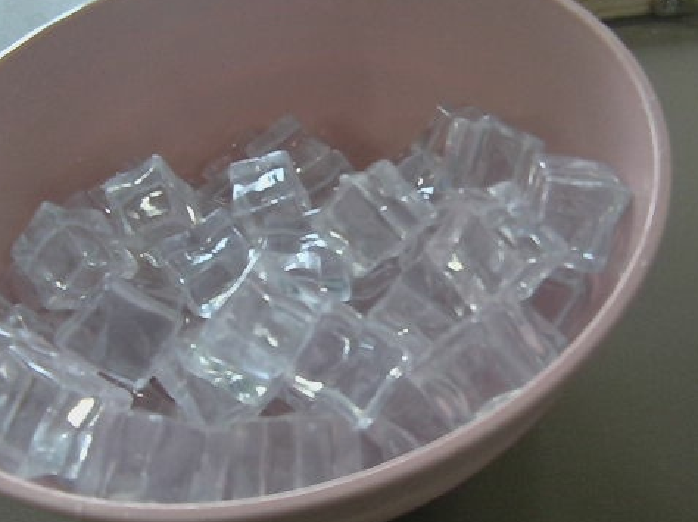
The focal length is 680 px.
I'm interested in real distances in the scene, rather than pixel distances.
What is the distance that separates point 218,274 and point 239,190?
0.101 feet

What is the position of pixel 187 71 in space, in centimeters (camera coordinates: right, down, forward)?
(-5.8, -6.9, 25.0)

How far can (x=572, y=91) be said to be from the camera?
7.78 inches

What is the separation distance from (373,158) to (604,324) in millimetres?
156

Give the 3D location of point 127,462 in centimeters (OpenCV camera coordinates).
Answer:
(-4.6, 4.2, 14.1)

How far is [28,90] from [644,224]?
0.189m

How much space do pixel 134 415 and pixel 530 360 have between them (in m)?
0.086

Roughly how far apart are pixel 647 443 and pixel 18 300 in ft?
0.641

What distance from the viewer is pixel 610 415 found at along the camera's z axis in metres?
0.222

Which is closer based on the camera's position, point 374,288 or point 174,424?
point 174,424

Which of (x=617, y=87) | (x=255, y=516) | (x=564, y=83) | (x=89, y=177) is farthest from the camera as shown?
(x=89, y=177)

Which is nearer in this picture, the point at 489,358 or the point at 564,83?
the point at 489,358

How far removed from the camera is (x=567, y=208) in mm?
167

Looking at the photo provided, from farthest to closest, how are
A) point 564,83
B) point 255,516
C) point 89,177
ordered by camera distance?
point 89,177
point 564,83
point 255,516

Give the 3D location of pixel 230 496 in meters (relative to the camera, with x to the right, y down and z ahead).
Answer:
(-0.025, 0.050, 0.144)

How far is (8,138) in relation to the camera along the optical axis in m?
0.218

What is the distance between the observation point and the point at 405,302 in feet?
0.564

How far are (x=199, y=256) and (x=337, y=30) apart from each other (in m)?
0.101

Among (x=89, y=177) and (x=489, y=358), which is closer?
(x=489, y=358)

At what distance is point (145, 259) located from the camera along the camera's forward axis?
0.196m

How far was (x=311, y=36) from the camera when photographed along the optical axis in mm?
248

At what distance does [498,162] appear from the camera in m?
0.192

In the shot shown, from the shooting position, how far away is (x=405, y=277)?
175mm
